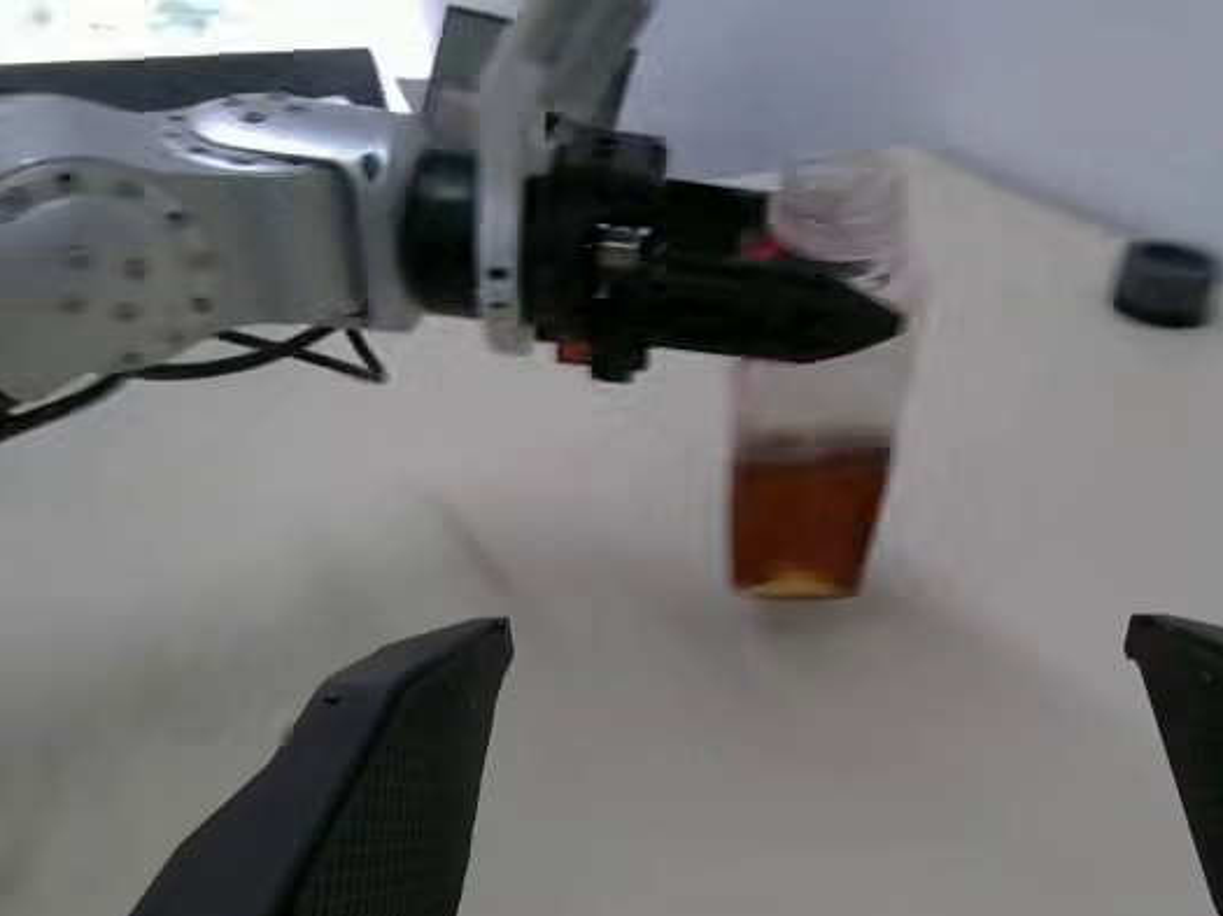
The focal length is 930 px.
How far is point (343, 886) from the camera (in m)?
0.063
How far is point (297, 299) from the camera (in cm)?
28.1
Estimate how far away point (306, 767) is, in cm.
6.7
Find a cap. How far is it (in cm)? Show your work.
Position in the image: (1168, 280)
Edges: (1121, 271), (1211, 297)
Size in the image = sqrt((1211 - 1121)**2 + (297 - 271)**2) = 94 px
Real size ~ 6.1 cm
Distance = focal length * real size / size in the image = 930 * 6.1 / 94 = 60.4 cm
